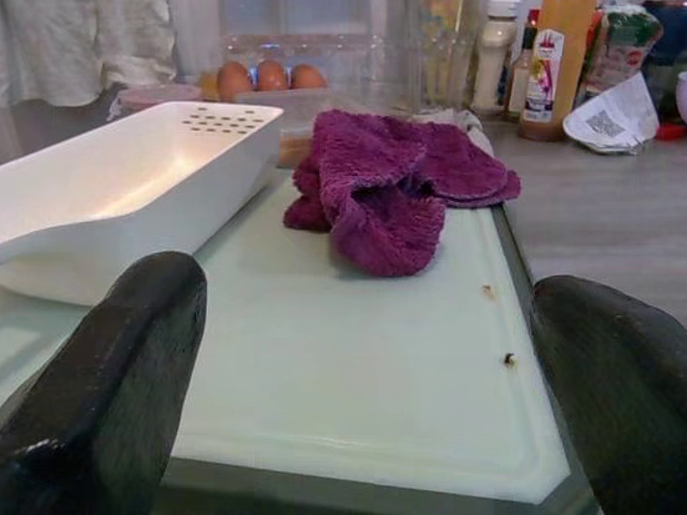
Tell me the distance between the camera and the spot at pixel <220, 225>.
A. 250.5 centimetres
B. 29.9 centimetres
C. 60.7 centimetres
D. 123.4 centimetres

B.

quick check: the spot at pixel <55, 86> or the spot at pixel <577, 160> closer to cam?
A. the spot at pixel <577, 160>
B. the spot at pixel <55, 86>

A.

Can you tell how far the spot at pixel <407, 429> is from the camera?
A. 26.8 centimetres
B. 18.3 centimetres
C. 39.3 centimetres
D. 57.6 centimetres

B.

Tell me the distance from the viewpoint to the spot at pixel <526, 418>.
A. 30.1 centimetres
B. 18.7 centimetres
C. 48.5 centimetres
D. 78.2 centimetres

B.

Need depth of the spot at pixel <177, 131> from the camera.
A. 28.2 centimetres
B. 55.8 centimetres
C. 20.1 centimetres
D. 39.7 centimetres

D.

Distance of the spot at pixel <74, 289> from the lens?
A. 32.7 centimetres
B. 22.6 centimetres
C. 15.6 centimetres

B.

